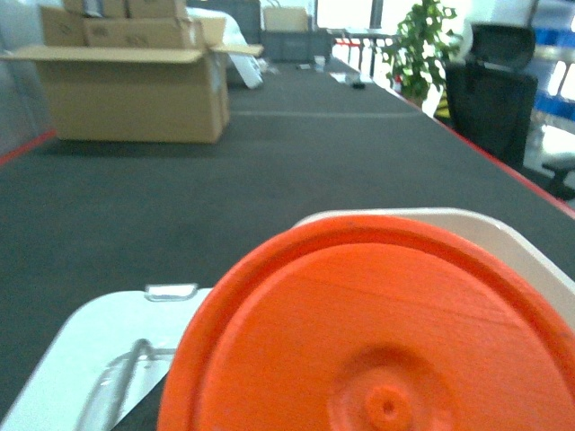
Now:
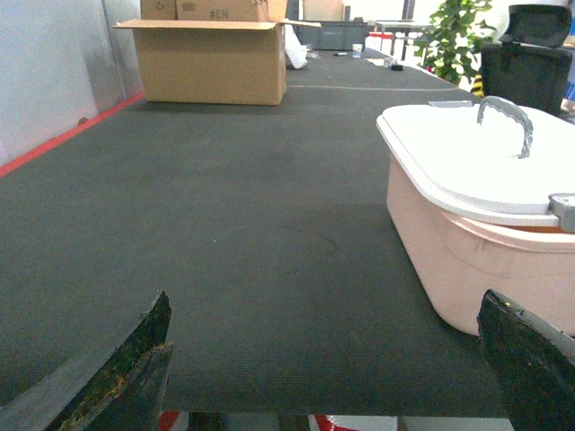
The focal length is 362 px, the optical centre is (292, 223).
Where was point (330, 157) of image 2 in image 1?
[255, 229]
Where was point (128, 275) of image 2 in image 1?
out of view
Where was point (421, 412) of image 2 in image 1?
out of view
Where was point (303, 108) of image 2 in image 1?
[242, 146]
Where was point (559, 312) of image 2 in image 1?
out of view
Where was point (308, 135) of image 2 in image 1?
[237, 190]
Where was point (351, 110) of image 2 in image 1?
[297, 149]
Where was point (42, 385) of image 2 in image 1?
on the gripper
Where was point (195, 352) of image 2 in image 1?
out of view
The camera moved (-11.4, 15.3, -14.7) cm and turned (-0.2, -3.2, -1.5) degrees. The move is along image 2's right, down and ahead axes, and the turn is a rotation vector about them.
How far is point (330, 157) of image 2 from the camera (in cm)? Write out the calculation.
Same point in image 1: (255, 229)
Lens distortion: small
Corrected for the turn = (255, 229) rotated by (0.2, 3.2, 1.5) degrees = (275, 227)
Disparity in y = 227 − 157 = 70 px
Pixels from centre = 227 − 223 = 4 px
Depth = (focal length × move down − pixels from centre × move ahead) ÷ disparity = (362 × 15.3 − 4 × (-14.7)) ÷ 70 = (5538.6 − (-58.8)) ÷ 70 = 5597.4 ÷ 70 = 80.0 cm
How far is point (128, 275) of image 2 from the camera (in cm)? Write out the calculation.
Same point in image 1: out of view, so can't triangulate
Depth by eye ≈ 44.3 cm
